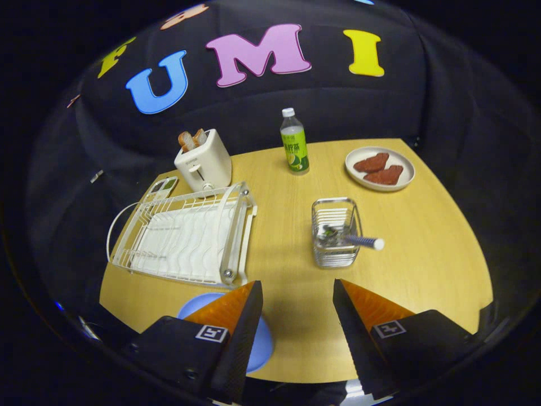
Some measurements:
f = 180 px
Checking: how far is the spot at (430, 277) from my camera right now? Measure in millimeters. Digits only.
214
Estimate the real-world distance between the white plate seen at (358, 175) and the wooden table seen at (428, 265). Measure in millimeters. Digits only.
321
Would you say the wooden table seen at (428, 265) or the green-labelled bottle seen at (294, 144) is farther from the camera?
green-labelled bottle
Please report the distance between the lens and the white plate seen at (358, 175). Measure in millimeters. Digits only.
458
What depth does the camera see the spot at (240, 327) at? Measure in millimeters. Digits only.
75
